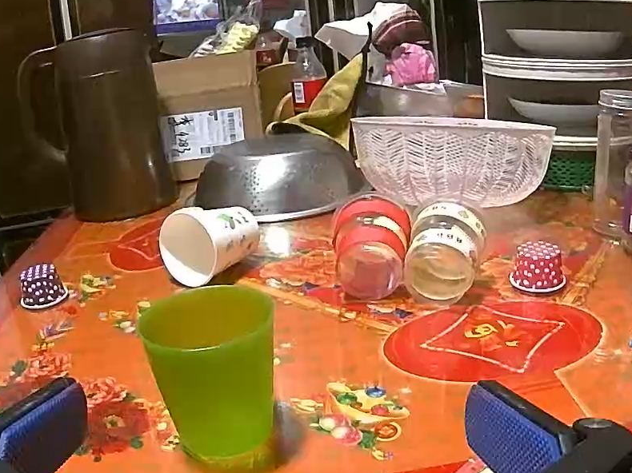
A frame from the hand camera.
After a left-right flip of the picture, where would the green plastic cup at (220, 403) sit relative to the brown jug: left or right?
left
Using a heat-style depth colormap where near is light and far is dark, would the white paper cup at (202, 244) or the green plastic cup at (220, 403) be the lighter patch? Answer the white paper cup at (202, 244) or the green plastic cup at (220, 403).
the green plastic cup
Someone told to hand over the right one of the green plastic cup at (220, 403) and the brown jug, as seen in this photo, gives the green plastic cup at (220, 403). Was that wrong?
no
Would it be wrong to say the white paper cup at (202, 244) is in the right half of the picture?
yes
